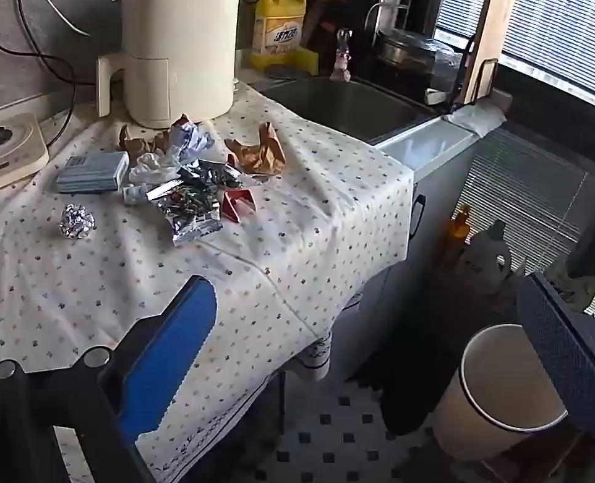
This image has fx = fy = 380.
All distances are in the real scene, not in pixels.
| spatial distance the spot at pixel (149, 153) to the spot at pixel (312, 344) | 38.0 cm. |
| spatial distance the spot at pixel (237, 203) to the spot at pixel (297, 252) | 11.2 cm. |
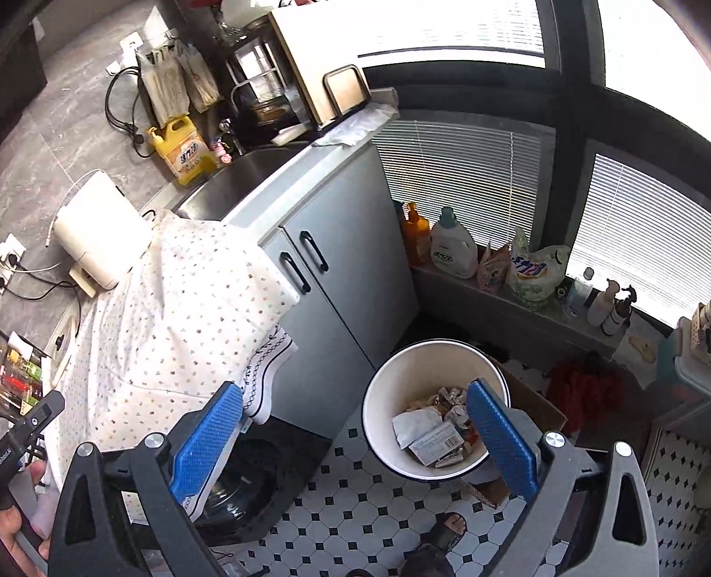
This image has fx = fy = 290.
| spatial distance the spot at pixel (472, 131) to the spot at pixel (227, 257) | 63.2 cm. |
| spatial distance the spot at pixel (369, 456) to the spot at pixel (355, 429) | 13.6 cm. |
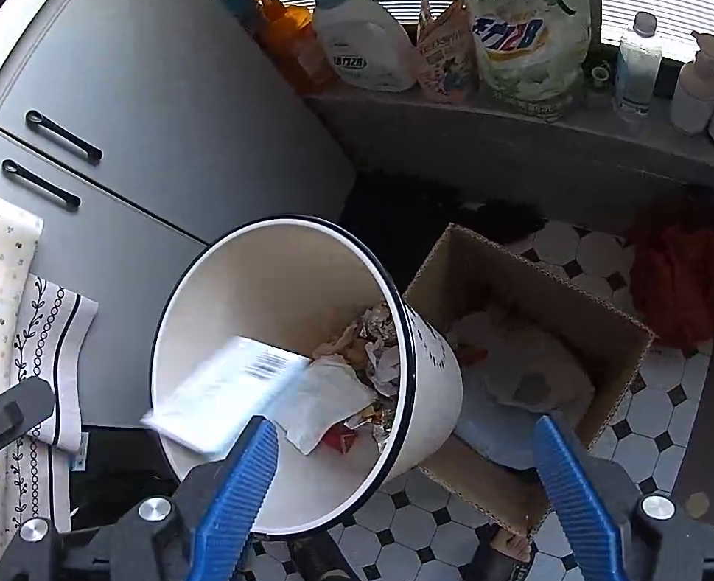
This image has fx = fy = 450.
| spatial distance the spot at pixel (258, 1) to the spot at pixel (591, 31) | 51.6 cm. |
| spatial distance the spot at pixel (618, 248) to the spot at pixel (554, 216) | 16.1 cm. |
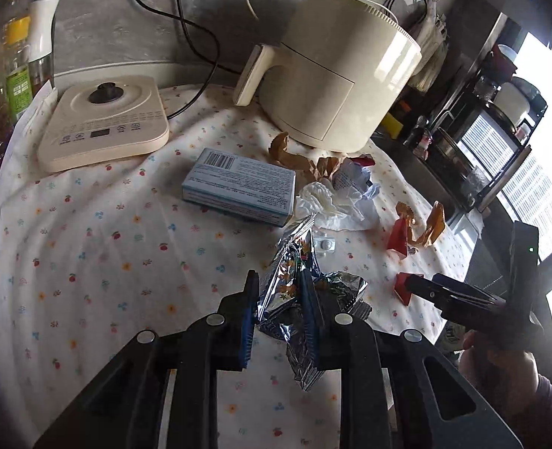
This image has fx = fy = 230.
| spatial distance the spot at pixel (438, 188) to the spot at pixel (340, 169) | 56.2 cm. |
| spatial distance the spot at pixel (375, 41) to the spot at pixel (189, 251) | 33.9 cm. |
